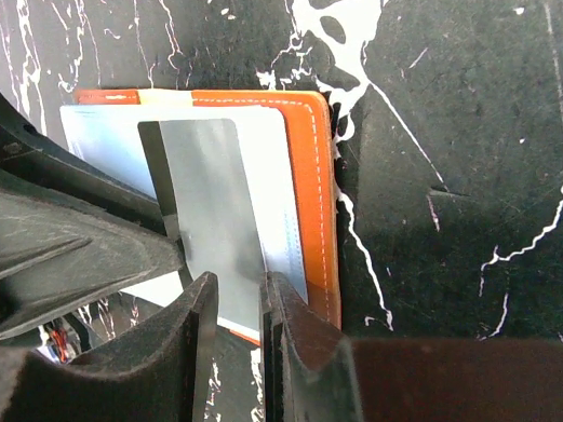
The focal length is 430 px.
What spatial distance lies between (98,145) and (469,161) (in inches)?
6.13

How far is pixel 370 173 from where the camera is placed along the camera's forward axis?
0.120 meters

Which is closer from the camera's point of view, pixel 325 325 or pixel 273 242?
pixel 325 325

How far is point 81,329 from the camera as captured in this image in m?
0.372

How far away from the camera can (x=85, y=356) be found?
7.0 centimetres

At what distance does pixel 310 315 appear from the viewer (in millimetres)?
99

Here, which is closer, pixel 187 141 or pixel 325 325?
pixel 325 325

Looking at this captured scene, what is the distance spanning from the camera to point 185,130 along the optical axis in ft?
0.497

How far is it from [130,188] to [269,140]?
7.8 centimetres

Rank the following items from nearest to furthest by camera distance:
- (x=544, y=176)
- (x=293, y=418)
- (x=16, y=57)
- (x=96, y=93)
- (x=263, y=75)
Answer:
1. (x=293, y=418)
2. (x=544, y=176)
3. (x=263, y=75)
4. (x=96, y=93)
5. (x=16, y=57)

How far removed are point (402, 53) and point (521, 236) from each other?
0.051m

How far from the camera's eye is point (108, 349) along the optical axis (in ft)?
0.249

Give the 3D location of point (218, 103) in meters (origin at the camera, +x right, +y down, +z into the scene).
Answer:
(-0.021, -0.036, 0.141)

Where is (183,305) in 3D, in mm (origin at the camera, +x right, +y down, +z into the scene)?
(-25, 24, 104)

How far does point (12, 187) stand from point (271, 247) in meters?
0.092

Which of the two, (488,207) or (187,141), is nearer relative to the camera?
(488,207)

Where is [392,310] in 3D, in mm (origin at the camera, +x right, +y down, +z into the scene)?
(34, 30, 129)

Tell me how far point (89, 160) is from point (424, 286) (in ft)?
0.524

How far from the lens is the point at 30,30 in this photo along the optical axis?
0.245 metres

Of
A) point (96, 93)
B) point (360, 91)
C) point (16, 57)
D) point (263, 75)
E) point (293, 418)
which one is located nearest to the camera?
point (293, 418)

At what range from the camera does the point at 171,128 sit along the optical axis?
0.156 metres

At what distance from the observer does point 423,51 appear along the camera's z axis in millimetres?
101
